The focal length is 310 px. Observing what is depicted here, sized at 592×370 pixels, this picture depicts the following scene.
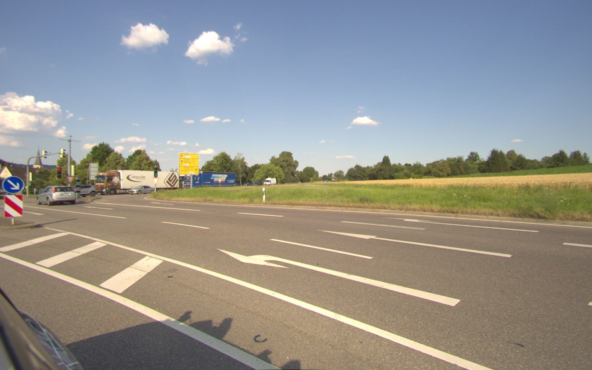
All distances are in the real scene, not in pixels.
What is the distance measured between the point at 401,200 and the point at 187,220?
9806 mm

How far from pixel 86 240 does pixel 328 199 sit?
13.4 metres

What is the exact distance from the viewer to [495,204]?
11.6 m

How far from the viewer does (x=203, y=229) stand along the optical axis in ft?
32.6

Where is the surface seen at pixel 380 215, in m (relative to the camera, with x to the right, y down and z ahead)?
(3.66, 1.25, 12.66)

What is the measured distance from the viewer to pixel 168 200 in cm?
2810

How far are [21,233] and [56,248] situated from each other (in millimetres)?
4385

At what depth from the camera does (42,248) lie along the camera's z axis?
735cm

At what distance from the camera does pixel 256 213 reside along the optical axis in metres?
15.3

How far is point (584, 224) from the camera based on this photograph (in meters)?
8.81

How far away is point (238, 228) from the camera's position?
32.9ft

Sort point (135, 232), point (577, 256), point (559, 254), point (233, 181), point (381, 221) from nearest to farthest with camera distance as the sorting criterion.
point (577, 256) → point (559, 254) → point (135, 232) → point (381, 221) → point (233, 181)

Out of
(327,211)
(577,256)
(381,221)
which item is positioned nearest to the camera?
(577,256)

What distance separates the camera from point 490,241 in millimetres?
7026

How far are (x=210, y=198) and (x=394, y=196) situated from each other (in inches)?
609

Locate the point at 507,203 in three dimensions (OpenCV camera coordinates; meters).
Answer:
(8.61, 0.74, 12.27)

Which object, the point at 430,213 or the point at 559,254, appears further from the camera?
the point at 430,213

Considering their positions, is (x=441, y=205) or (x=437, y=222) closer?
(x=437, y=222)

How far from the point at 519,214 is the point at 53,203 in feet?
95.9

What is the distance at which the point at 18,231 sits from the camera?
420 inches

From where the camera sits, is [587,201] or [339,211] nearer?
[587,201]

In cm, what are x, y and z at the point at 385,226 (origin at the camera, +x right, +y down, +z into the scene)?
(293, 129, 959)

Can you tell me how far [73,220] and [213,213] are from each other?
6.07m
